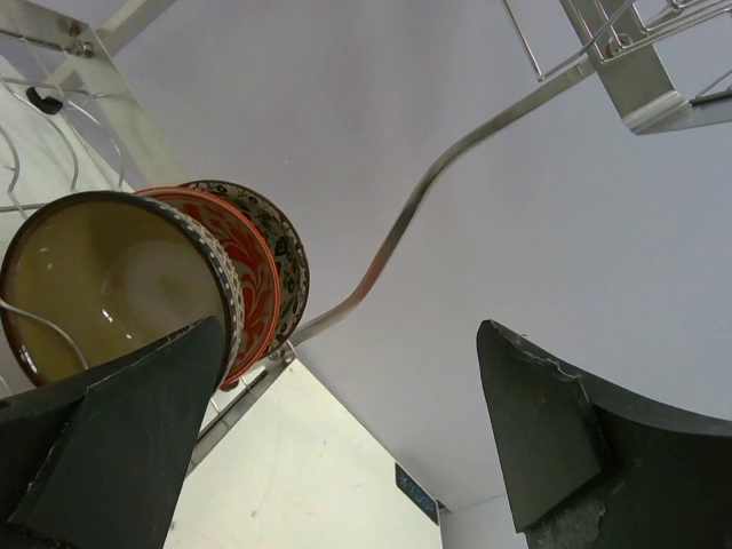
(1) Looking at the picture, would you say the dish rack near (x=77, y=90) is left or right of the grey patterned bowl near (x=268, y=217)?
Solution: Left.
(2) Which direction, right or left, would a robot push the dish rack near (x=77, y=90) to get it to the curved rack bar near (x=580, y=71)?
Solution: Right.
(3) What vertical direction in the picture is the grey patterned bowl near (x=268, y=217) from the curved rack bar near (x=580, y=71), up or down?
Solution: Down.
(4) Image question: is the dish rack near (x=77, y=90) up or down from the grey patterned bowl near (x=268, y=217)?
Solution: Up.
